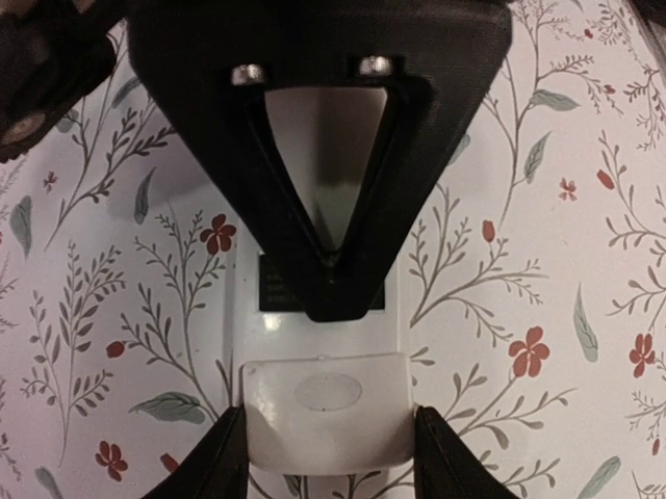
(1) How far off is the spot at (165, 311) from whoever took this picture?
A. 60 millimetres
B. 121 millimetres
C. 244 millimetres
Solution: B.
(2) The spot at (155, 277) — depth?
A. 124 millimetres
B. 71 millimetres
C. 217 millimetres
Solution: A.
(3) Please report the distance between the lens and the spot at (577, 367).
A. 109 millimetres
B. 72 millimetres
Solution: A.
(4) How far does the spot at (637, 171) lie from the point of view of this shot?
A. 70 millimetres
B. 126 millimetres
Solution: B.
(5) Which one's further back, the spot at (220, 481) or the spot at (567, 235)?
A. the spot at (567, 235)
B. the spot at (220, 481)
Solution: A.
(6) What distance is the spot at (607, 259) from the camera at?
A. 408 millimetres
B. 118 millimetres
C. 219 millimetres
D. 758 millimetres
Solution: B.
